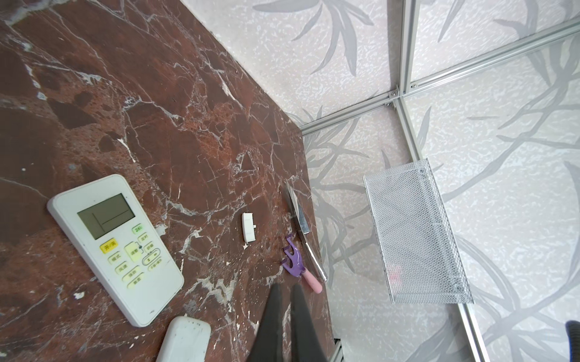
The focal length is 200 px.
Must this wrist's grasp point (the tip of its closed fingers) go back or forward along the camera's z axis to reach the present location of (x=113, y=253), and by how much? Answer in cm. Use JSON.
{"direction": "forward", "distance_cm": 8.4}

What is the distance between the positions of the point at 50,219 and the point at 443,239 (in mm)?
730

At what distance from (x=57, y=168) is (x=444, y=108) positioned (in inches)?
34.83

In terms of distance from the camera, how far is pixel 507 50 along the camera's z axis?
599mm

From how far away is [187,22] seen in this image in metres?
0.357

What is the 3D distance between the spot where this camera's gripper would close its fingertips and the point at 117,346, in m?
0.194

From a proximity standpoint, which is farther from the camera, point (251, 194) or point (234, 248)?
point (251, 194)

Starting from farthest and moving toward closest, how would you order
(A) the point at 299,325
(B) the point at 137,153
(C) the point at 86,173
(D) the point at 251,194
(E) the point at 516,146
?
(E) the point at 516,146 > (D) the point at 251,194 > (B) the point at 137,153 > (C) the point at 86,173 > (A) the point at 299,325

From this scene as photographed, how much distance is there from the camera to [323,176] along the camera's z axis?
2.647ft

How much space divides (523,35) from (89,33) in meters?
0.978

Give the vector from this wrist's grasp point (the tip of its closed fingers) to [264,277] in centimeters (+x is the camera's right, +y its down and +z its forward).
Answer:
(-4.6, 12.3, 29.6)

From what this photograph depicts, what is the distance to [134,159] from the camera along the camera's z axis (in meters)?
0.228

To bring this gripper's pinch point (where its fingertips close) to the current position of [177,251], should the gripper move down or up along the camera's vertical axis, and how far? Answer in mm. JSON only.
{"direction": "down", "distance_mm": 30}

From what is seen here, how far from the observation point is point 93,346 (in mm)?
166

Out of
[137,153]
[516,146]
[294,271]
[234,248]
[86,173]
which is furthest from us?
[516,146]

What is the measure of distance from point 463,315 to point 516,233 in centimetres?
25.0

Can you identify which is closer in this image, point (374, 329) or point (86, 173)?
point (86, 173)

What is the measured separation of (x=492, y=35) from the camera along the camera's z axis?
1.856 feet

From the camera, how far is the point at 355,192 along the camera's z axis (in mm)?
746

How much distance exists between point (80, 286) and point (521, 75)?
1.026m

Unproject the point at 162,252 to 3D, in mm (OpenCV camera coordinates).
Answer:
(-134, 72, 216)

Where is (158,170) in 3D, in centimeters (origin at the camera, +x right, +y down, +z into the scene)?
(-16.0, -1.2, 25.0)

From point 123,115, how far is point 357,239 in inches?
27.40

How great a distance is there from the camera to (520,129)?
0.575 m

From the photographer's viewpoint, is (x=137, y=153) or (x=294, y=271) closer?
(x=137, y=153)

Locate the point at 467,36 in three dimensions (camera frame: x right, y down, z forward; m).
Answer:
(0.491, -0.371, 0.558)

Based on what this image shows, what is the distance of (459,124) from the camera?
2.097ft
